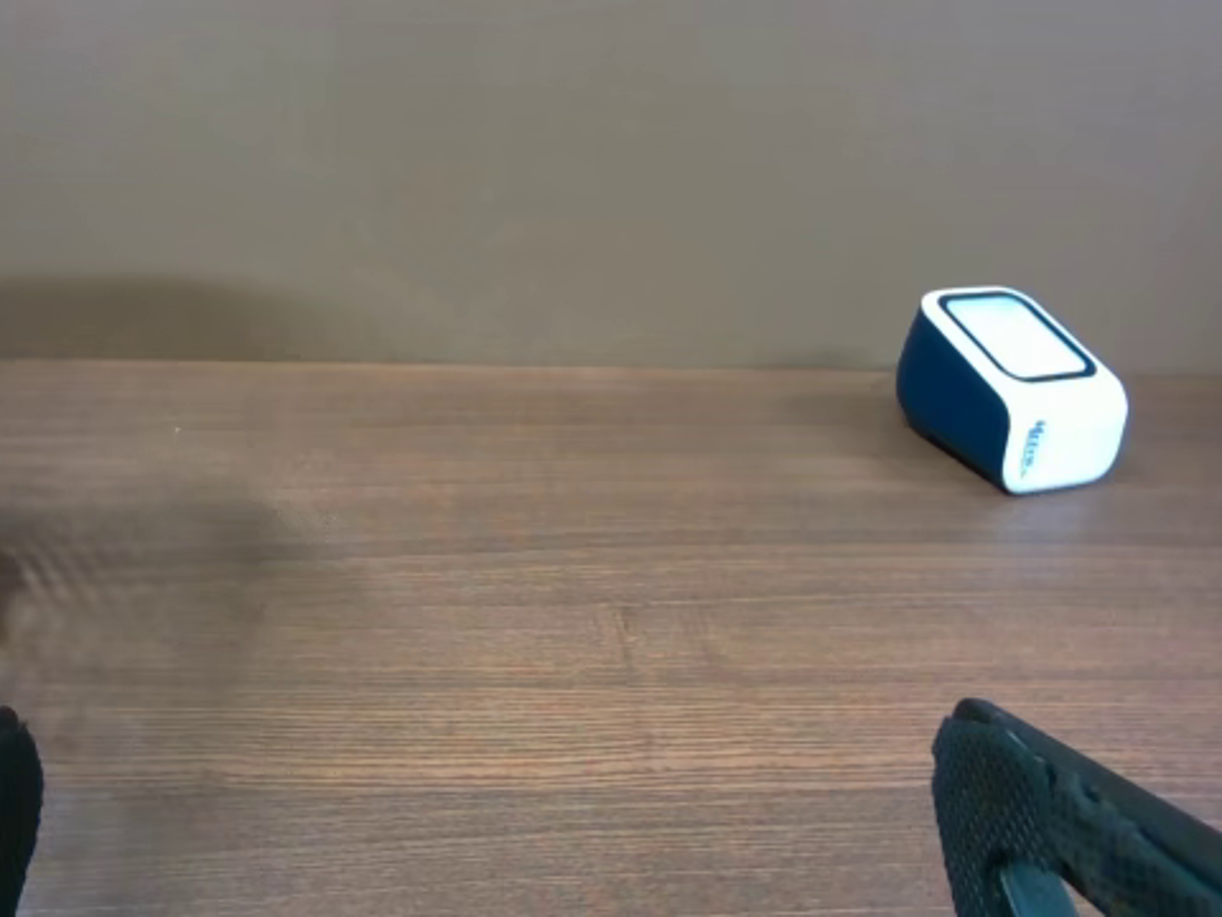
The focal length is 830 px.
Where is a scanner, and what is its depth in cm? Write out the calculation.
Position in the image: (1009, 390)
Edges: (913, 324), (1113, 460)
Span in the image = sqrt((1113 - 913)^2 + (460 - 324)^2) = 242 px
True span: about 14.0 cm
Depth = focal length * true span / span in the image = 830 * 14.0 / 242 = 48.0 cm
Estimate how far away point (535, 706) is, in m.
0.33
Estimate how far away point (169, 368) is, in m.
0.60
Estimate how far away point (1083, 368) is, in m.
0.49
